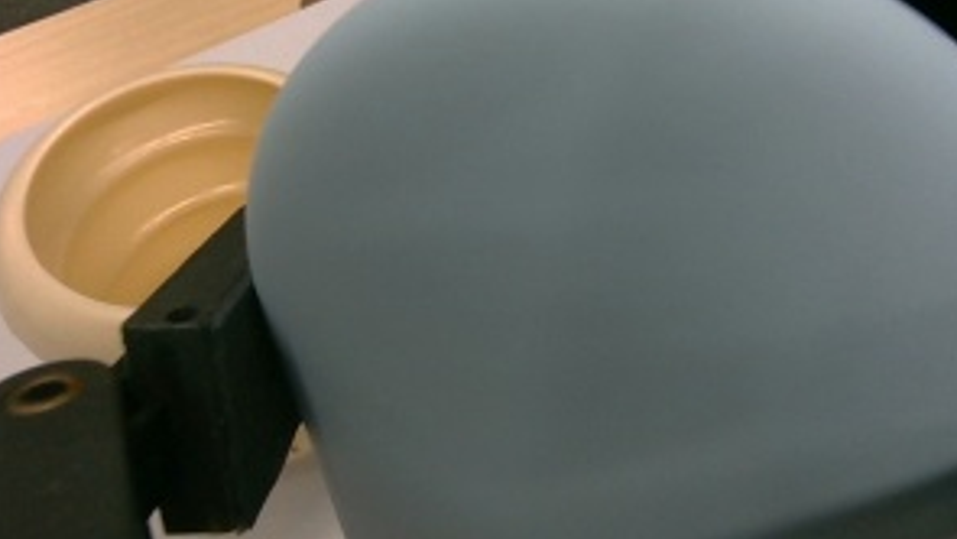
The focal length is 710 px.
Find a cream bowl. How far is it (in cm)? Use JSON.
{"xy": [124, 186], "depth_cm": 21.5}
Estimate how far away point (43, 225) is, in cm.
18.5
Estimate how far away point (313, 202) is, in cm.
6.7
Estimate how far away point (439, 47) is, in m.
0.062
